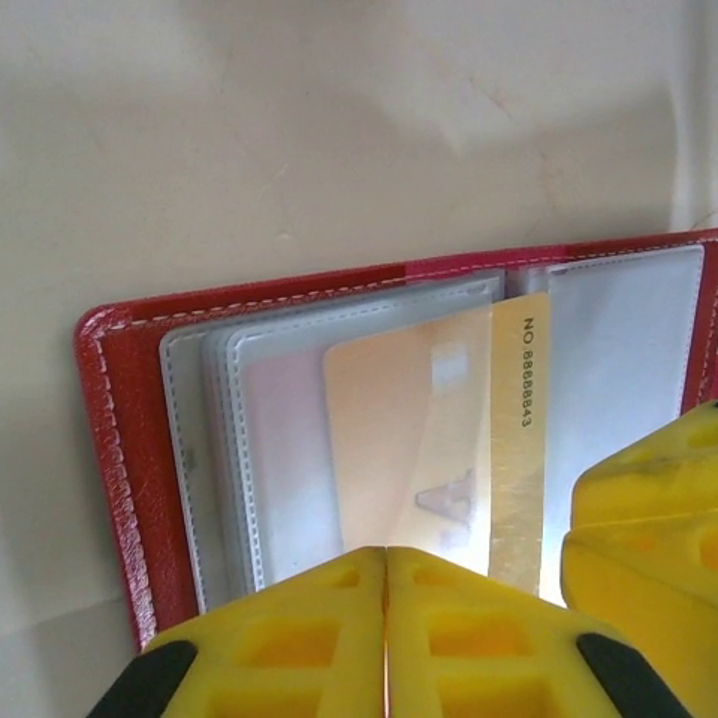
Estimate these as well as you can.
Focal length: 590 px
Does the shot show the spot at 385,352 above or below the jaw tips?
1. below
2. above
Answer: 2.
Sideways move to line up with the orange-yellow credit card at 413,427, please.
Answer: right by 0.5 cm
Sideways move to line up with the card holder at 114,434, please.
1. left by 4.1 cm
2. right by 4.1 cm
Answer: 1.
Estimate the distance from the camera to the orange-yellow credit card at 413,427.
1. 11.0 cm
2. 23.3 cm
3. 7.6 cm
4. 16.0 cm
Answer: 1.
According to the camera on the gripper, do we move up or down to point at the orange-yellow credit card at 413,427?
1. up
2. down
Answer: 1.
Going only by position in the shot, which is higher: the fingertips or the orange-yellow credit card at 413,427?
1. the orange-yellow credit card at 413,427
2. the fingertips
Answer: 1.
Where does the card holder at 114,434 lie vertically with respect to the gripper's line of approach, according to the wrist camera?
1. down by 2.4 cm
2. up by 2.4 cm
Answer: 2.
